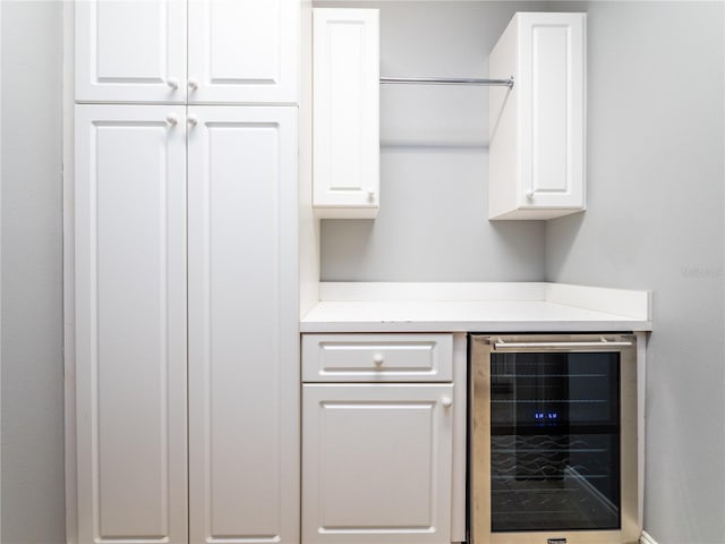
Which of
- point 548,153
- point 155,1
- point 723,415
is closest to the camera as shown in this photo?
point 723,415

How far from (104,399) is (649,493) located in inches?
73.7

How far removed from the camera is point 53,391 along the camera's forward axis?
142 centimetres

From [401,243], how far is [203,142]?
108cm

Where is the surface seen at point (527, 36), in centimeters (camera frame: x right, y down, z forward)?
(69, -98, 178)

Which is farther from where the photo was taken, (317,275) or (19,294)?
(317,275)

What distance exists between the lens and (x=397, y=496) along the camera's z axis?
1.47 meters

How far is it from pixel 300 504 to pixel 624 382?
1194 millimetres

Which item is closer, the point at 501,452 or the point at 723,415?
the point at 723,415

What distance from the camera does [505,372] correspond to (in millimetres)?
1467

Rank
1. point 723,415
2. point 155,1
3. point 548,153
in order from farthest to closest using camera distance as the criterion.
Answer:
1. point 548,153
2. point 155,1
3. point 723,415

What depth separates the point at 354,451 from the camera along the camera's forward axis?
1.46 meters

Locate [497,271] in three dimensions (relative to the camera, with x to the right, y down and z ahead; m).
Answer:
(0.69, 0.00, 2.20)

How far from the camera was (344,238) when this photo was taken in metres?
2.16

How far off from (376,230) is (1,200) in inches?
57.1

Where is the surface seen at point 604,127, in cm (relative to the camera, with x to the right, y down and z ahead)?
(95, -57, 169)

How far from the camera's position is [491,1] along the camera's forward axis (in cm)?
213

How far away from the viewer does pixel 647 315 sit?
146 centimetres

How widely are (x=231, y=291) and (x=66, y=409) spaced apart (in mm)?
683

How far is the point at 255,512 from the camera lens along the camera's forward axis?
146 cm

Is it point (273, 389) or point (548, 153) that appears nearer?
point (273, 389)

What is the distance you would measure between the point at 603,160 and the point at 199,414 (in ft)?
5.85

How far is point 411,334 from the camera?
1466 millimetres
